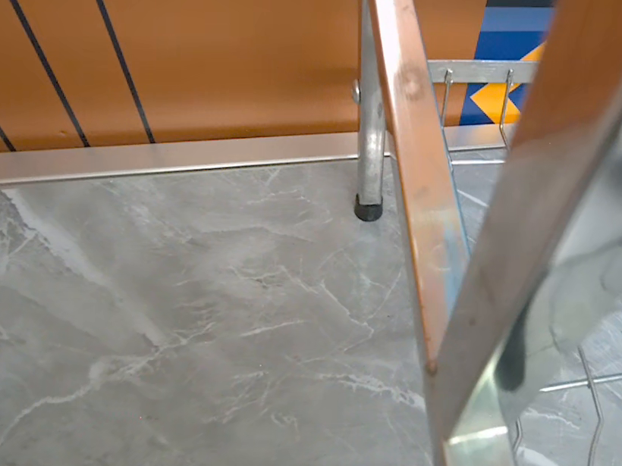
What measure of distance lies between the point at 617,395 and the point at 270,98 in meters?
0.260

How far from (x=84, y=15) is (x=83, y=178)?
0.254ft

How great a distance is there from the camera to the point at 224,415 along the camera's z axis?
0.238 metres

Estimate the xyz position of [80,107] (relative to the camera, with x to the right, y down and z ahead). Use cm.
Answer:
(-12.3, -6.6, 33.9)

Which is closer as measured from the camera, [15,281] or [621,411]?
[621,411]

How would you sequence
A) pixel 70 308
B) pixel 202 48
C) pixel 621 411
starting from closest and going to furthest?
pixel 621 411 → pixel 70 308 → pixel 202 48

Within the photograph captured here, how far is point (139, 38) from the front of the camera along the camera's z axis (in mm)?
306

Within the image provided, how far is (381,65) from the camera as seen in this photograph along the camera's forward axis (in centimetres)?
13.8

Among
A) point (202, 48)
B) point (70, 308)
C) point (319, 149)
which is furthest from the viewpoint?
point (319, 149)

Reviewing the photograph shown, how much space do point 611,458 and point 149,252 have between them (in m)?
0.243

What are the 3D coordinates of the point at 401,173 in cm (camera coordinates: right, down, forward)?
(2.1, -1.2, 11.3)

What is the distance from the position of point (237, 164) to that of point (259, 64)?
0.189 feet

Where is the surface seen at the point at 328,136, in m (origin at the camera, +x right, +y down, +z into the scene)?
(0.014, -0.060, 0.351)

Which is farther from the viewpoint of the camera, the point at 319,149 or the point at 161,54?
the point at 319,149

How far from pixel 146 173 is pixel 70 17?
0.255 ft

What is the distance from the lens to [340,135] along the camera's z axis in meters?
0.352

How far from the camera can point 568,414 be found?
22.2 cm

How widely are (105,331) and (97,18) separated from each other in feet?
0.480

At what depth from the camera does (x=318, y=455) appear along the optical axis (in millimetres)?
225

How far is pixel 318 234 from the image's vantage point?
11.33 inches

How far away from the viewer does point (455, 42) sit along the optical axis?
312 mm

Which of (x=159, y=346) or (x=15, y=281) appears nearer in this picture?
(x=159, y=346)

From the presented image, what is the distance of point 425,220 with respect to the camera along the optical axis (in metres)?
0.105
